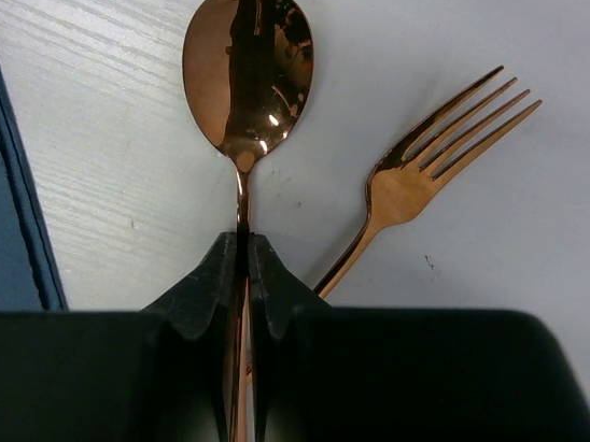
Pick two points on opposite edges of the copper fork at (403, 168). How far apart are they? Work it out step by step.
Actual size ≈ 2.3 cm
Edges: (388, 152), (431, 199)
Size in pixels = √((431 − 388)² + (199 − 152)²) = 64 px
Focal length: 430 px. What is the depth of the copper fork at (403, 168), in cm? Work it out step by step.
Distance = focal length × actual size / size in pixels = 430 × 2.3 / 64 = 15.5 cm
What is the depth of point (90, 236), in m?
0.15
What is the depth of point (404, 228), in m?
0.15
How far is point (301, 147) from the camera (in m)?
0.14
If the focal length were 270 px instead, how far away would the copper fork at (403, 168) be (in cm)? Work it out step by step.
Distance = focal length × actual size / size in pixels = 270 × 2.3 / 64 = 9.7 cm
